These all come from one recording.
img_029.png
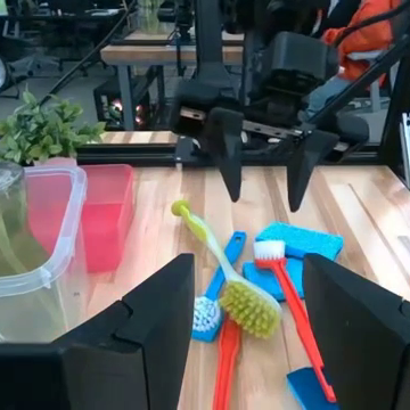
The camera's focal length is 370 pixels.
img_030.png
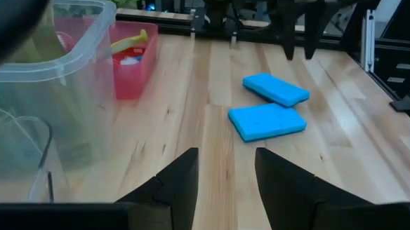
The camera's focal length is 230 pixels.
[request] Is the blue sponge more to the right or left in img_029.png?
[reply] Right.
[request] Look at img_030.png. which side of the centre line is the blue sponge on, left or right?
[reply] Right.
